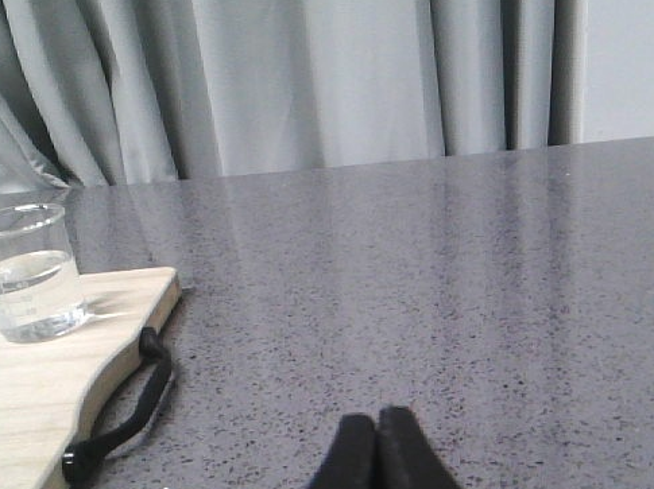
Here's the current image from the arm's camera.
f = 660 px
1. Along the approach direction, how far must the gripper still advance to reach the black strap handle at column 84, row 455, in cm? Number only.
12
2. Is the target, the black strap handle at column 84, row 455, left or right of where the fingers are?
left
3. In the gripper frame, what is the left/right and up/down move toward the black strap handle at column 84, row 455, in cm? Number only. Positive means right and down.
-11, 8
